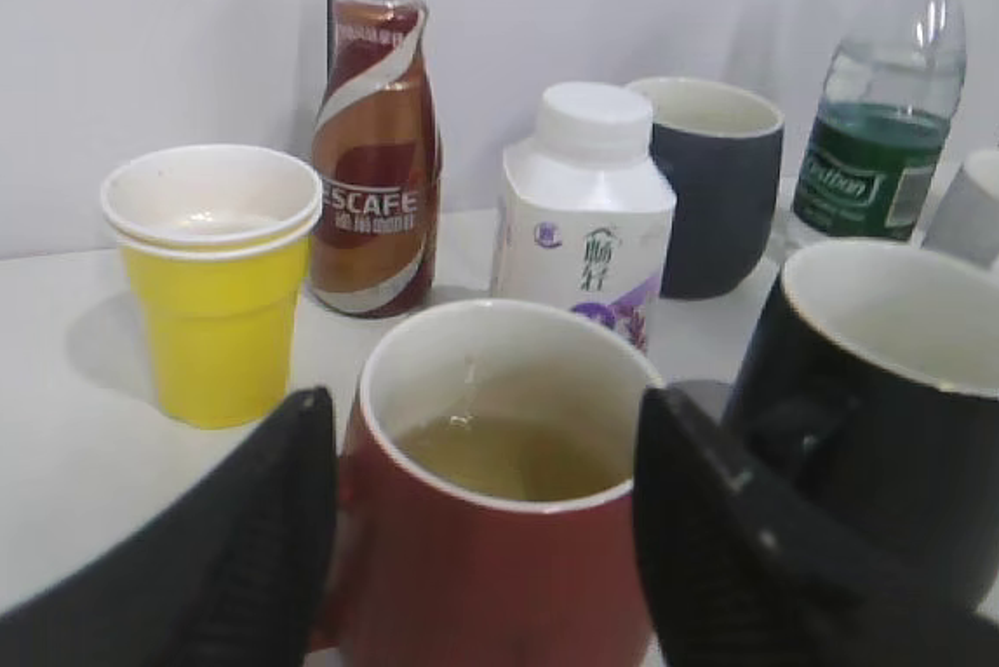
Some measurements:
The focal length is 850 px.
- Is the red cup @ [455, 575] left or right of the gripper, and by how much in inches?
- 0.2 in left
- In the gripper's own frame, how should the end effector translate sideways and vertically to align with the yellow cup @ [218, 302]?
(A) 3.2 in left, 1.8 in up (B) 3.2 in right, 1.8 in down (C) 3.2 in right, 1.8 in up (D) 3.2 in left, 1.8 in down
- (D)
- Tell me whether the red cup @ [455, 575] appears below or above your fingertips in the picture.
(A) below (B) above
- (A)
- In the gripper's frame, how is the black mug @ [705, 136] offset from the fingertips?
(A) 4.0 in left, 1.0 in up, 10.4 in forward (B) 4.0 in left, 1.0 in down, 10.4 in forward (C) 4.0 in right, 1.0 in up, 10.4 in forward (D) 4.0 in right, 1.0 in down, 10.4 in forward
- (D)
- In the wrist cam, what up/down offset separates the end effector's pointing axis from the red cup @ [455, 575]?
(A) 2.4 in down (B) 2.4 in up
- (A)
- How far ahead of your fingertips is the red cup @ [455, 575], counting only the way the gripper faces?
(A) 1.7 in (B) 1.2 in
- (A)
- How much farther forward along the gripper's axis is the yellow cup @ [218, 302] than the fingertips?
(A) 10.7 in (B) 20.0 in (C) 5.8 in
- (C)
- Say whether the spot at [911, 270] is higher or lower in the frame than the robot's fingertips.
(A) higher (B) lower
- (A)
